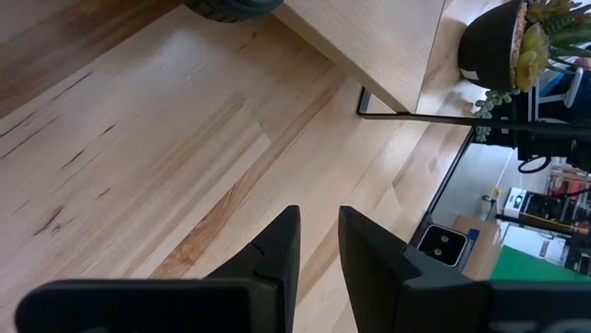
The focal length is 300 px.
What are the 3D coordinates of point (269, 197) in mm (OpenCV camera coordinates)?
(-19, 19, 198)

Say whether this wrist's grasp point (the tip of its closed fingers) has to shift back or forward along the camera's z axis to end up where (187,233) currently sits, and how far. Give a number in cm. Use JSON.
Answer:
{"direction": "forward", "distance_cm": 5.3}

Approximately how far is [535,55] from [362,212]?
0.253 m

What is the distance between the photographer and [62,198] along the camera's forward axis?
122 mm

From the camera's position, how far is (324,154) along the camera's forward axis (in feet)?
0.751

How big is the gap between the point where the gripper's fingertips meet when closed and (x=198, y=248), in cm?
9.2

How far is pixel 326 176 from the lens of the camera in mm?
234

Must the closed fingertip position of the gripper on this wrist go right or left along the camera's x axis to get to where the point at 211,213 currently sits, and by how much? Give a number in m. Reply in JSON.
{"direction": "left", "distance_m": 0.059}

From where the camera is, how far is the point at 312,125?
21.5 centimetres

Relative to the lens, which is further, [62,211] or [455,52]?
[455,52]

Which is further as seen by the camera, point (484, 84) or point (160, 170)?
point (484, 84)

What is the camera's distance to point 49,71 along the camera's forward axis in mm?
113

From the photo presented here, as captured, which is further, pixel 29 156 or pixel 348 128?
pixel 348 128

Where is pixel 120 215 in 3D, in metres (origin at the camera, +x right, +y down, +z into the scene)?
(-0.082, 0.022, 0.139)

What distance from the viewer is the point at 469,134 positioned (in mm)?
437

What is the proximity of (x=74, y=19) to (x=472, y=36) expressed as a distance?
39.0 centimetres

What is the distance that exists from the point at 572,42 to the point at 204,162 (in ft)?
1.417

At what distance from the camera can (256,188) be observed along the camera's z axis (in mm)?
189

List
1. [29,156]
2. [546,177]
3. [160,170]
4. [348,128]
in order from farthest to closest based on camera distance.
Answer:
1. [546,177]
2. [348,128]
3. [160,170]
4. [29,156]

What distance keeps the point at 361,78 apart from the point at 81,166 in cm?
15.0

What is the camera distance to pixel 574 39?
0.340 meters

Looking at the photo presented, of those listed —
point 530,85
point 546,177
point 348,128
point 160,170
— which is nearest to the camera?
point 160,170

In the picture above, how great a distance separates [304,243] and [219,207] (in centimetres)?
8.3

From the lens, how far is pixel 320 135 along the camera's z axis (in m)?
0.222

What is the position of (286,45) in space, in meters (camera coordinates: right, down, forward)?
(-0.007, -0.078, 0.189)

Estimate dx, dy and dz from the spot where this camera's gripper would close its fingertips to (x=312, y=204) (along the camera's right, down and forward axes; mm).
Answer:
(1, 8, 119)

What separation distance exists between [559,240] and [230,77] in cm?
407.3
